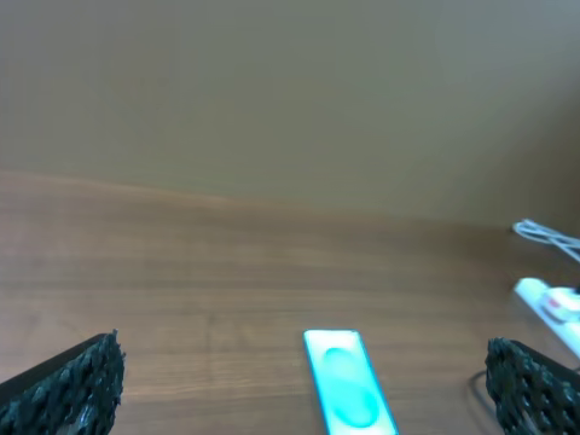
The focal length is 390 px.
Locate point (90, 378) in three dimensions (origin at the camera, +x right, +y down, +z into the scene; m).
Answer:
(-0.042, 0.034, 0.084)

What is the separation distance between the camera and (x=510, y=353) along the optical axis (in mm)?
88

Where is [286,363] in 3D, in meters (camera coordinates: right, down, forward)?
(-0.003, 0.153, 0.412)

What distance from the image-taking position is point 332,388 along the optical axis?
390mm

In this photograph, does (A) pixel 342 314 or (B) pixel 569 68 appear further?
(B) pixel 569 68

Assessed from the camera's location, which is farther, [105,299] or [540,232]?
[540,232]

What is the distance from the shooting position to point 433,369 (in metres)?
0.453

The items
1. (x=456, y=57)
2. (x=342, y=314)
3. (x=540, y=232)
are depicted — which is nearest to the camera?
(x=342, y=314)

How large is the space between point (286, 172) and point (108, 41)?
323 mm

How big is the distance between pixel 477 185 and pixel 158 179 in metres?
0.628

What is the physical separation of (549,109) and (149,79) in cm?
72.5

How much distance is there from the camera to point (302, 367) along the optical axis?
1.352ft

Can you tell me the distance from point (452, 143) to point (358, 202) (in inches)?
8.33

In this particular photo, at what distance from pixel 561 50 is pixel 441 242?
40.4cm

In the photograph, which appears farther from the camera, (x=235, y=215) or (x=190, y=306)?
(x=235, y=215)

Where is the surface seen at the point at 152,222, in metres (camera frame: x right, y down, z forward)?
(-0.193, 0.008, 0.566)

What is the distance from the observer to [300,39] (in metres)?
0.573

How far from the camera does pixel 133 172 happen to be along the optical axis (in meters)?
0.631

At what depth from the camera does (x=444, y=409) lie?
0.407 m

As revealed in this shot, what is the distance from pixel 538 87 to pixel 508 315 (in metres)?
0.432

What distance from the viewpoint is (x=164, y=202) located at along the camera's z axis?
618 mm

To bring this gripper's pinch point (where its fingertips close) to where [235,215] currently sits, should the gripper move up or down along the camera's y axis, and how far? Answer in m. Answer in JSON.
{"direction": "up", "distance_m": 0.037}

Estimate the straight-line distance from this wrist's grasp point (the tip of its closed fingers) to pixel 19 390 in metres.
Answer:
0.057

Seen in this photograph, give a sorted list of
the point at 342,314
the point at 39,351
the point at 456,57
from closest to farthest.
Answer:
1. the point at 39,351
2. the point at 342,314
3. the point at 456,57

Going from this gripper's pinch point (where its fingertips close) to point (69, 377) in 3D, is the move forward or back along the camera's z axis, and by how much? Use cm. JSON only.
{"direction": "back", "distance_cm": 1.8}

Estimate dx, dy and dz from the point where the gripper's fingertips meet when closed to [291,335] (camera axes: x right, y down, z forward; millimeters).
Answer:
(-2, 100, 352)

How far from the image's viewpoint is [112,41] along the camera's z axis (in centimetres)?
52.8
